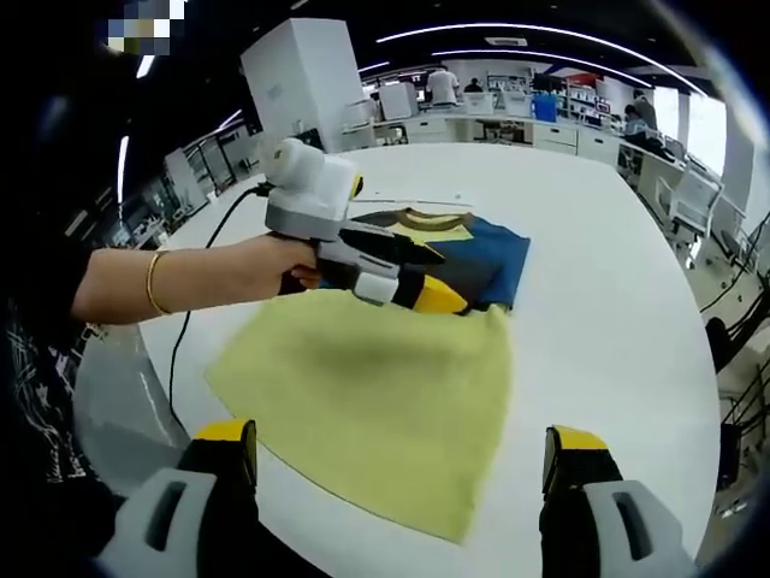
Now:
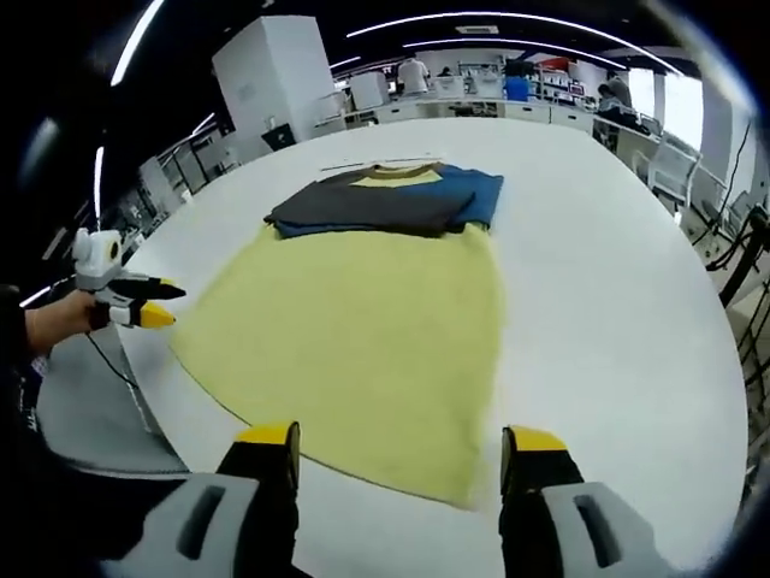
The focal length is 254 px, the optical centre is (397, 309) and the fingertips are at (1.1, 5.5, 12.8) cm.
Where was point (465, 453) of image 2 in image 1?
[463, 506]
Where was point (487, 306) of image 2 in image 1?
[497, 391]
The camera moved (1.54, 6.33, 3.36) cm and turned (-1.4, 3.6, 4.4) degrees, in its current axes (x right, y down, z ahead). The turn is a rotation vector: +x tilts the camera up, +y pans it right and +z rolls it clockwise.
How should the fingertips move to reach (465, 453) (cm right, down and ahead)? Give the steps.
Match in image 1: (463, 506)
Lens distortion: too large to triangulate
Estimated depth ≈ 11.6 cm
Right of the camera ≈ 3.6 cm
Down from the camera ≈ 7.6 cm
From the fingertips = (right, down, depth) - fingertips = (3.6, 7.6, 11.6) - (1.1, 5.5, 12.8) = (2.5, 2.1, -1.2) cm
Is that point where the fingertips would close? no
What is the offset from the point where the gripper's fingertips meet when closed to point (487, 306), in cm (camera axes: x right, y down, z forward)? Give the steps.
Match in image 1: (497, 391)
Lens distortion: too large to triangulate
Estimated depth ≈ 17.5 cm
Right of the camera ≈ 6.5 cm
Down from the camera ≈ -0.2 cm
From the fingertips = (right, down, depth) - fingertips = (6.5, -0.2, 17.5) - (1.1, 5.5, 12.8) = (5.4, -5.7, 4.7) cm
Is that point where the fingertips would close? no
